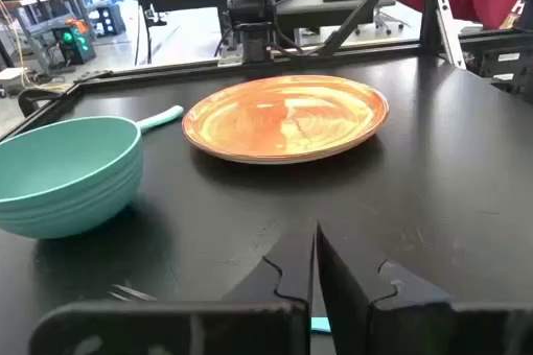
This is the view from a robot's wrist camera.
> Is the gripper more to the left than the plate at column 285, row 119 is? Write 1 for yes and 0 for no.
0
> Along the gripper's pointing direction, would the plate lie beyond a 30cm advance? Write 1 for yes and 0 for no.
1
